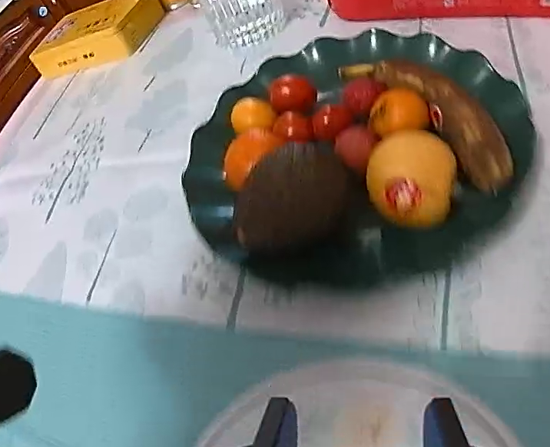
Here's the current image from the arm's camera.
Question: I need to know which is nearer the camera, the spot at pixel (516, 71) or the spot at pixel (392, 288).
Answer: Closer: the spot at pixel (392, 288)

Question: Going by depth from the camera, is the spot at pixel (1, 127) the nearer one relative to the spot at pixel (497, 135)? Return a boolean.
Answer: false

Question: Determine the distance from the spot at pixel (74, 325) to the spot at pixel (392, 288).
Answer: Around 23.6 centimetres, point to point.

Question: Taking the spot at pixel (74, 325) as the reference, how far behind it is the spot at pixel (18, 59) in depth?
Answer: It's 101.1 centimetres farther away.

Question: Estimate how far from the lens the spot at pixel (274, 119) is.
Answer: Somewhere near 34.7 centimetres.

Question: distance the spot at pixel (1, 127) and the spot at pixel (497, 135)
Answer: About 147.2 centimetres.

